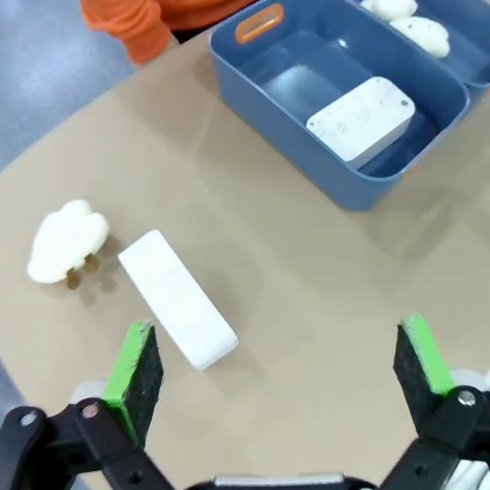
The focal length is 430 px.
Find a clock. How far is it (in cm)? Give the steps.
Location: (362, 120)
Edges: (344, 94), (385, 147)
Apparent span = √((385 - 344)² + (147 - 94)²) = 67 px
Physical span ≈ 7.9 cm
Distance = focal length · physical span / apparent span = 430 · 7.9 / 67 = 50.7 cm
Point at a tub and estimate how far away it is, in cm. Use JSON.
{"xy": [297, 157], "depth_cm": 48.4}
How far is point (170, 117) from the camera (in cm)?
53.1
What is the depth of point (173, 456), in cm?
37.6
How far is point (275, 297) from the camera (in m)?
0.45
